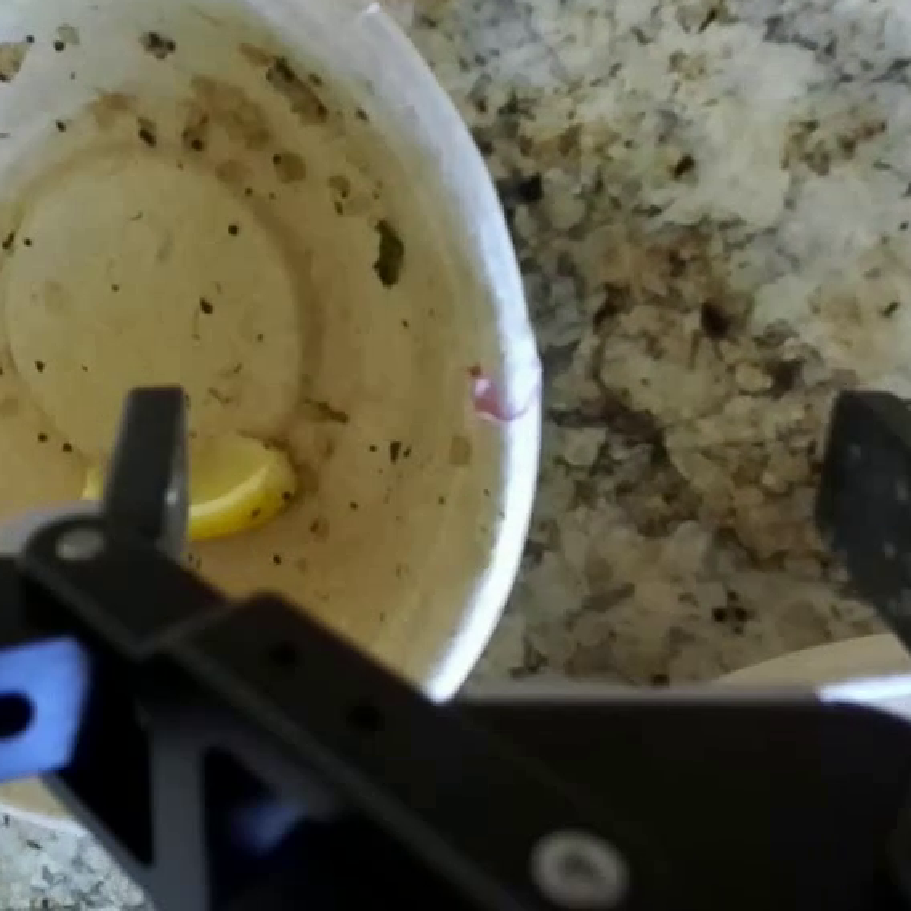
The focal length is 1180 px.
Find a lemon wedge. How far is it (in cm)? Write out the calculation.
Pixel: (242, 475)
Edge pixels: (241, 435), (243, 529)
Apparent size = √((243 − 241)² + (529 − 435)²) = 94 px
Actual size ≈ 2.3 cm
Depth = focal length × actual size ÷ apparent size = 1180 × 2.3 ÷ 94 = 28.9 cm
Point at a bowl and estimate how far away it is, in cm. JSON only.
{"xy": [64, 167], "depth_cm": 29.2}
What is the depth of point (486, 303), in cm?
20.0
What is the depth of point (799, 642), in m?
0.253
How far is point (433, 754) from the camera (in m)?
0.079
